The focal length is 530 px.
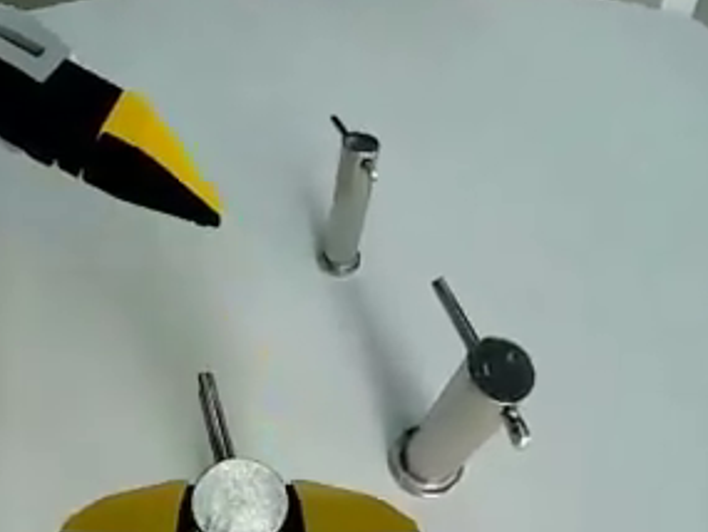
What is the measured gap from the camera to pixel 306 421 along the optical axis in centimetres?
17.8

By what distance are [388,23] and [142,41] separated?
208 millimetres

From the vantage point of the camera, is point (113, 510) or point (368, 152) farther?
point (368, 152)

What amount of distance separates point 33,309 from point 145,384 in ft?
0.202

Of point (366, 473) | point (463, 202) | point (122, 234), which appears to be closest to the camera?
point (366, 473)

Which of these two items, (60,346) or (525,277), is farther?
(525,277)

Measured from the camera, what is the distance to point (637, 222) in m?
0.289

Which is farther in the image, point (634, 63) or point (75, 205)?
point (634, 63)

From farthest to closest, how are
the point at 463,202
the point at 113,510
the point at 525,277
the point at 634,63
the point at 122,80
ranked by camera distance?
the point at 634,63
the point at 122,80
the point at 463,202
the point at 525,277
the point at 113,510

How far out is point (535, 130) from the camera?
33.7cm

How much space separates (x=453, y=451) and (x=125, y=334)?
0.128 meters

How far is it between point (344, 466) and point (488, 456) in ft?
0.176

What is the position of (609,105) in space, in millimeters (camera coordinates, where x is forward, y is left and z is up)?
(393, -223, 127)

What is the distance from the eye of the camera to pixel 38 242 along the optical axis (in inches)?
8.23

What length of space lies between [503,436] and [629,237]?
160 millimetres

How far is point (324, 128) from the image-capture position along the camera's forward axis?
298mm

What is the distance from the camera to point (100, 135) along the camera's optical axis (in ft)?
0.443

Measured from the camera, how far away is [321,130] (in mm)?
297

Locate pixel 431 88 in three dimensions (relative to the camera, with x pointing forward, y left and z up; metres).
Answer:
(0.351, -0.058, 0.121)

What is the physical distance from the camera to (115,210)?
0.757 ft

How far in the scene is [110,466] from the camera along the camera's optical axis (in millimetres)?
153

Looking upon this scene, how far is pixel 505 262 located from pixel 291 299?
0.105m

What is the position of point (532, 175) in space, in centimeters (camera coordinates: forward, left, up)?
(30.0, -10.9, 5.2)
